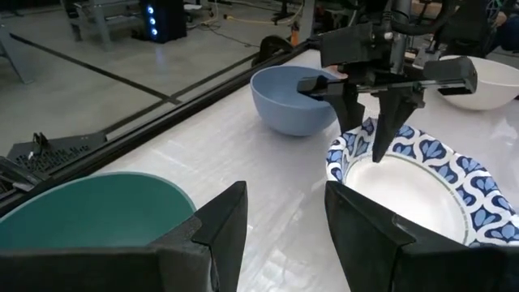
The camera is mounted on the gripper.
Q1. Could you work out the full three-part move from my fingertips to the green bowl @ [66, 215]? No need to be exact.
A1. Estimate: 7 inches to the left, 3 inches down and 3 inches forward.

Q2. How far does the arm still need to advance before the fingertips are even with the blue bowl @ [298, 116]? No need to be exact.
A2. Approximately 10 inches.

Q3. In the left-right direction, how far is the patterned bowl @ [452, 197] from the fingers? No need to be exact.
A3. Around 8 inches to the right.

Q4. Left or right of the gripper: the blue bowl @ [298, 116]?
A4. The blue bowl @ [298, 116]? right.

